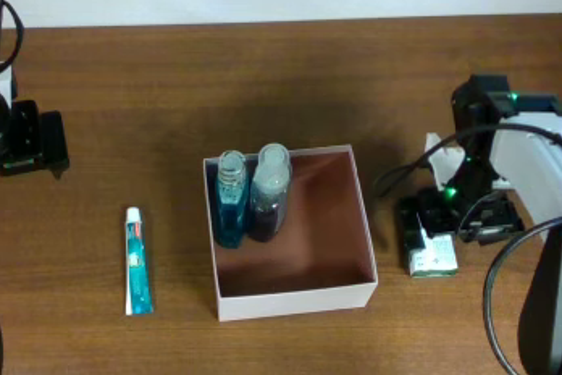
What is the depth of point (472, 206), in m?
0.811
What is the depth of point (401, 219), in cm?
87.8
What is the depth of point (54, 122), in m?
0.754
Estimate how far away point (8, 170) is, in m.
0.718
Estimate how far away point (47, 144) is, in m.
0.736
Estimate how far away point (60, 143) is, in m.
0.737
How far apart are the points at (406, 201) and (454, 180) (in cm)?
7.6
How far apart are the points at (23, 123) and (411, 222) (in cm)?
45.5
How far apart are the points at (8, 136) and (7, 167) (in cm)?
3.2
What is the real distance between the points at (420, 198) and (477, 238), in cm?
8.0
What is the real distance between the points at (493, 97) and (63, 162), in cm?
42.2
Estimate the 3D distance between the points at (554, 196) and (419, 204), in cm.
28.7
